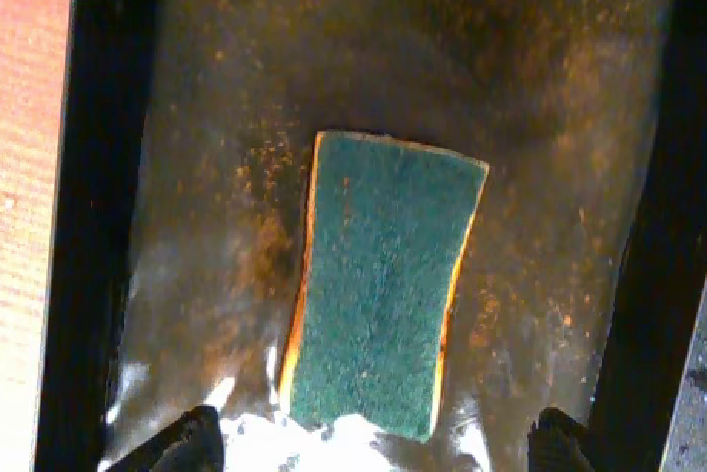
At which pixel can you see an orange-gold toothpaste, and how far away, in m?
orange-gold toothpaste not visible
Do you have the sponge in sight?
yes
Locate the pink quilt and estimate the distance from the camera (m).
pink quilt not visible
